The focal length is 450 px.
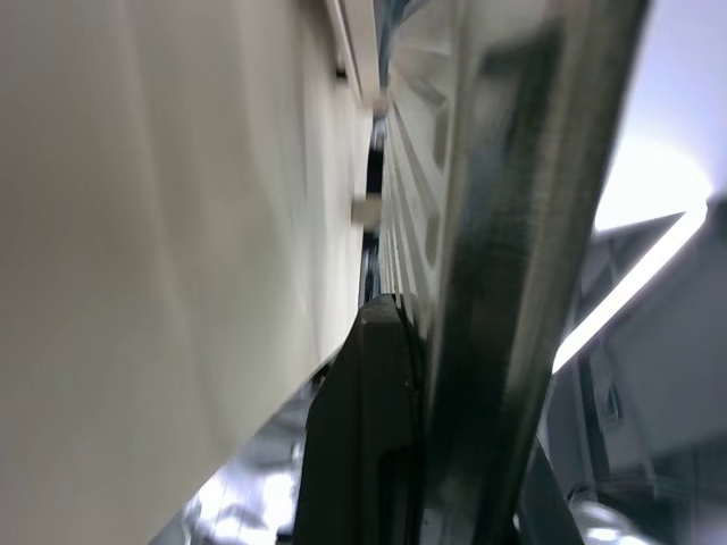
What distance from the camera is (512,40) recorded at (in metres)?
0.047

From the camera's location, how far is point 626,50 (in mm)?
44

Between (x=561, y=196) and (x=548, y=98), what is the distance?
0.011 meters

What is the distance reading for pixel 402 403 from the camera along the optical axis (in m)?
0.062

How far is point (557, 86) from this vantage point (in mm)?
46

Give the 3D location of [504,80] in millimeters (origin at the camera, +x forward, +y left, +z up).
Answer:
(48, -15, 21)

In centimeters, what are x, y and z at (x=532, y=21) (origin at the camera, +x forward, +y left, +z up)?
(4.5, -1.7, 2.6)

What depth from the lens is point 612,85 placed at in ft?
0.148

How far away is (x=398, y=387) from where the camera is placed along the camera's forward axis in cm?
6.3

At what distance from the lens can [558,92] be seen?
0.151 feet

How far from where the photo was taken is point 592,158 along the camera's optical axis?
1.88 inches

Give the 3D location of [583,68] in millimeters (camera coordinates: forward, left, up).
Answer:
(45, -22, 21)

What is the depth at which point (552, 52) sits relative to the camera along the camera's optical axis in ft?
0.147
